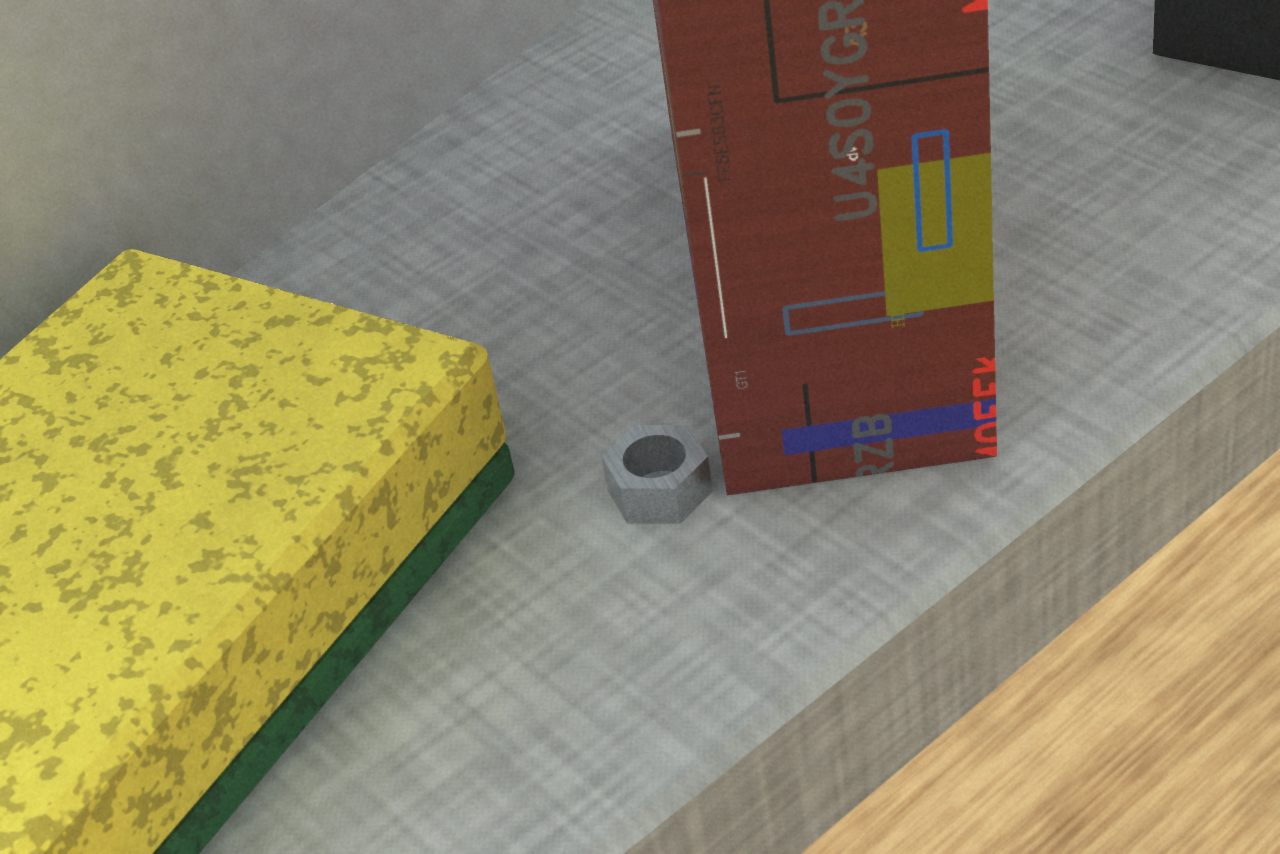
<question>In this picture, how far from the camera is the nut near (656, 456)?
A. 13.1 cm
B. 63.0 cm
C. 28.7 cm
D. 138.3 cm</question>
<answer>C</answer>
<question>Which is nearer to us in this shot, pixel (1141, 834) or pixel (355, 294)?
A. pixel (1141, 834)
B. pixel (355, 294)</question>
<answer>B</answer>
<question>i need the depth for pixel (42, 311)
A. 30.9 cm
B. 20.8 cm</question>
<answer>A</answer>
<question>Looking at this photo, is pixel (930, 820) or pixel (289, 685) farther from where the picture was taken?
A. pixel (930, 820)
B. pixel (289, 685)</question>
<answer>A</answer>
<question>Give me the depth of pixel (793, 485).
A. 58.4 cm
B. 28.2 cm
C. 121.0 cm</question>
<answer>B</answer>
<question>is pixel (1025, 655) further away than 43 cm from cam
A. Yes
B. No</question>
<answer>B</answer>
